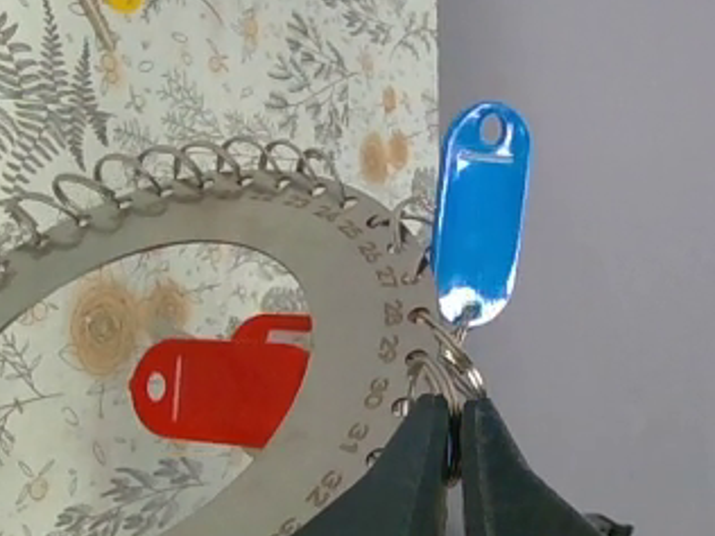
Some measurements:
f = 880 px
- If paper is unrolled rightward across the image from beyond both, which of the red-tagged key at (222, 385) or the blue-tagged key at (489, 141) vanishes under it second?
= the blue-tagged key
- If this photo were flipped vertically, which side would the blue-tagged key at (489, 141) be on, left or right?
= right
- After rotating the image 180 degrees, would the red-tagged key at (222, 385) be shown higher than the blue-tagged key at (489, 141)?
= yes
